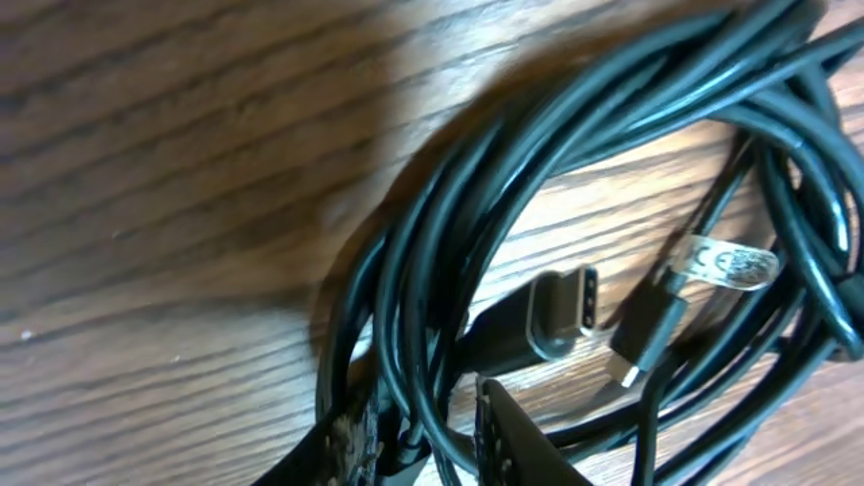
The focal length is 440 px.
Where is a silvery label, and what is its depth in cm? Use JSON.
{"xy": [731, 263], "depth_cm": 10.4}
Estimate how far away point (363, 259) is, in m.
0.091
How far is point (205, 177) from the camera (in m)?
0.079
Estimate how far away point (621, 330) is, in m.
0.121
